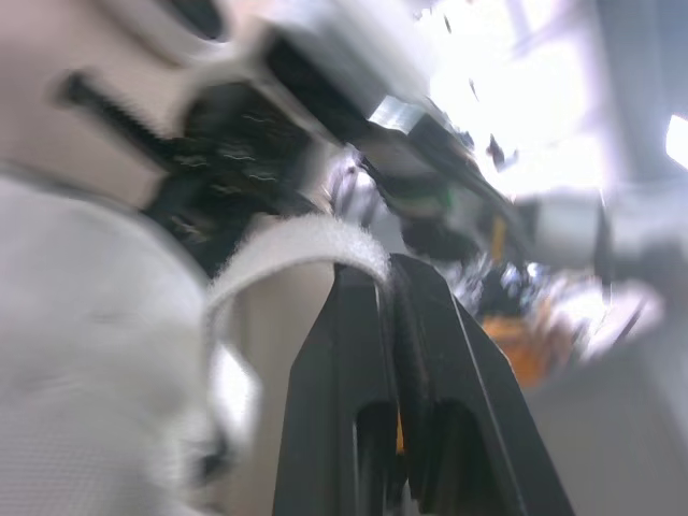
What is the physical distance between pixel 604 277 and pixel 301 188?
25.2 cm

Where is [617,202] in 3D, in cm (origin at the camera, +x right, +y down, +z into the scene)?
(20.9, -4.2, 32.8)

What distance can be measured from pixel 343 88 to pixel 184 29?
208 millimetres

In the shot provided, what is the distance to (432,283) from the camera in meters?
0.074

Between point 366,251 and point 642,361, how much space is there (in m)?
0.261

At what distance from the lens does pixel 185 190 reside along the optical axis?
146mm

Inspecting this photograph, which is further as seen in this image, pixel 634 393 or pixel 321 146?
pixel 634 393

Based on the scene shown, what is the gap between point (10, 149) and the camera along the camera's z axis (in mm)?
150

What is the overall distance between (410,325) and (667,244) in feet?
1.021

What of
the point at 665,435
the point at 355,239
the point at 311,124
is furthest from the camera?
the point at 665,435

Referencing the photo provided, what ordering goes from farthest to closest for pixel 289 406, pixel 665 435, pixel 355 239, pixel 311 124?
pixel 665 435 → pixel 311 124 → pixel 355 239 → pixel 289 406

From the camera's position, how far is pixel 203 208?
14.5cm

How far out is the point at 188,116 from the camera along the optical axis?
146 mm

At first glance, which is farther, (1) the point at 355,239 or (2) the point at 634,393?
(2) the point at 634,393

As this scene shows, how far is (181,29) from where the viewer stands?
0.878ft

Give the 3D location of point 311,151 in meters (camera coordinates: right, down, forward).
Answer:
(-0.012, -0.035, 0.140)

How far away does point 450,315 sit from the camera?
68mm

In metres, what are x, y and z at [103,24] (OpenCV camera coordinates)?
(-0.134, -0.127, 0.229)

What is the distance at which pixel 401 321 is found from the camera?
70 millimetres

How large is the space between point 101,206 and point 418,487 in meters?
0.109

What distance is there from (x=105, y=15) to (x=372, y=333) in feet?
0.865

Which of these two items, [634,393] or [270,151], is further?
[634,393]

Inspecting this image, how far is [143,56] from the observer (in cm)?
24.8
